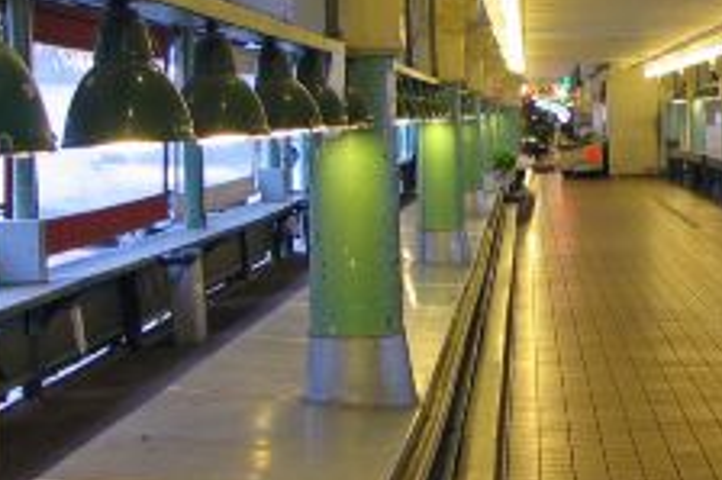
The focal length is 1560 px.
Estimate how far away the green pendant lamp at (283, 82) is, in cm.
552.0
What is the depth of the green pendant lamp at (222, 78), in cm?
437.5
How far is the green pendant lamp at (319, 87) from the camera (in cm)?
656.2
